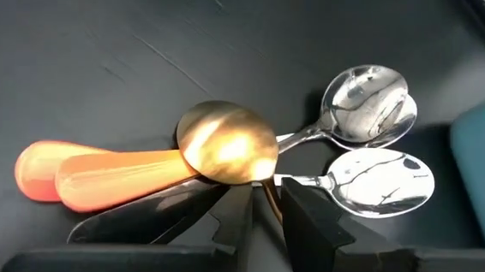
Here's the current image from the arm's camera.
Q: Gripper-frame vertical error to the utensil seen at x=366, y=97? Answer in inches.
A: The up/down move of the end effector in its own frame that lines it up with the utensil seen at x=366, y=97 is 1.2 in up.
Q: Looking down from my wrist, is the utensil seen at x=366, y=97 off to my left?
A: No
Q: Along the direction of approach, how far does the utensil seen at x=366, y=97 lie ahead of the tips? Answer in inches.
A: In the gripper's forward direction, the gap from the tips to the utensil seen at x=366, y=97 measures 1.4 in.
